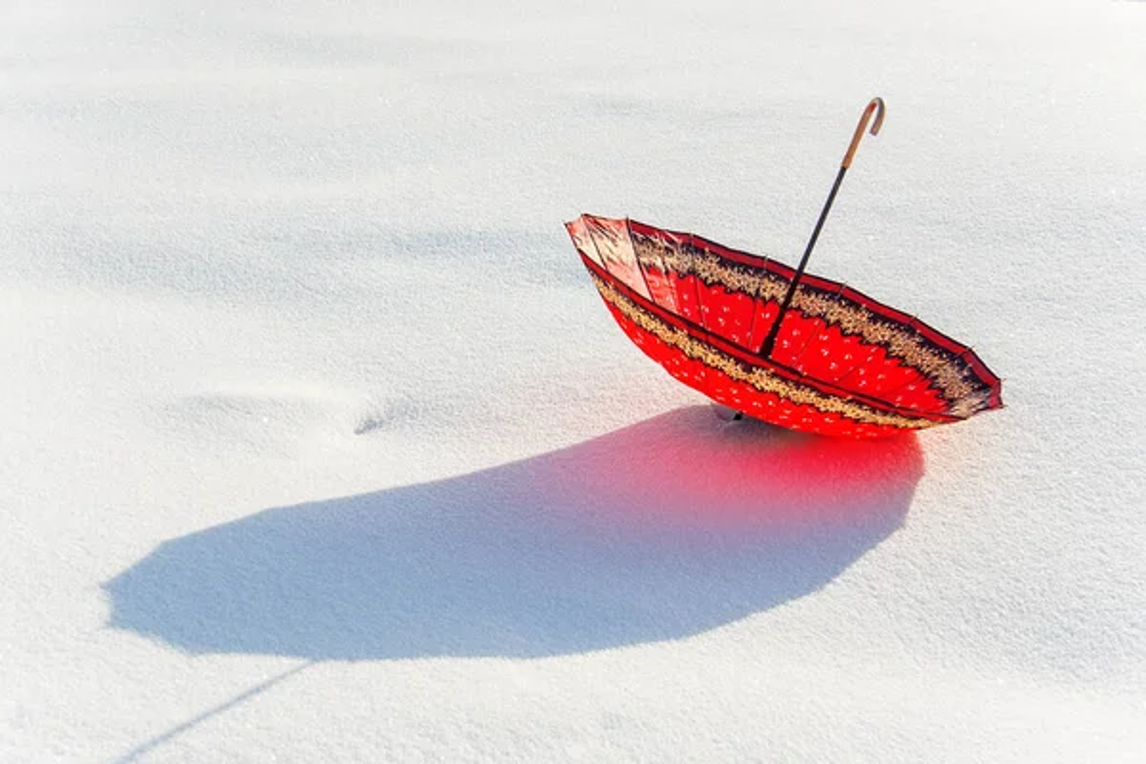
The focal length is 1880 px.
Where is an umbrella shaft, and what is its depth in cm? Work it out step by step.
Position in the image: (803, 266)
Endpoints: (764, 356), (845, 167)
Span in the image = sqrt((845 - 764)**2 + (356 - 167)**2) = 206 px
Real span ~ 45.3 cm
Distance = focal length * real span / span in the image = 1880 * 45.3 / 206 = 413.4 cm
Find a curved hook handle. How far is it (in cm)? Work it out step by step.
Position in the image: (864, 127)
Endpoints: (843, 167), (881, 98)
Span in the image = sqrt((881 - 843)**2 + (167 - 98)**2) = 79 px
Real span ~ 16.0 cm
Distance = focal length * real span / span in the image = 1880 * 16.0 / 79 = 380.8 cm
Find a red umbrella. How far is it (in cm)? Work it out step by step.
Position in the image: (780, 331)
Endpoints: (573, 243), (997, 407)
Span in the image = sqrt((997 - 573)**2 + (407 - 243)**2) = 455 px
Real span ~ 102.3 cm
Distance = focal length * real span / span in the image = 1880 * 102.3 / 455 = 422.7 cm
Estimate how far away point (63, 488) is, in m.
3.97
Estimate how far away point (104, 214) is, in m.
5.18
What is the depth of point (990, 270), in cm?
492.0
